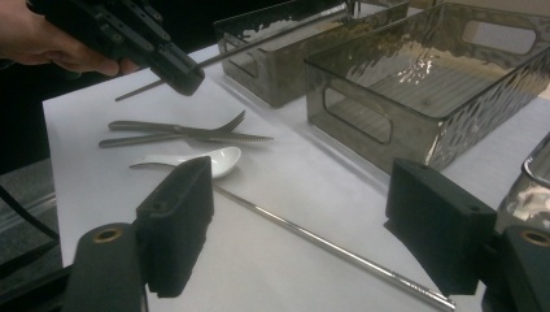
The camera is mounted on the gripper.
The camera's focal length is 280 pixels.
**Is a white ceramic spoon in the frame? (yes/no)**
yes

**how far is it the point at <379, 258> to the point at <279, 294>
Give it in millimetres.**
roughly 77 millimetres

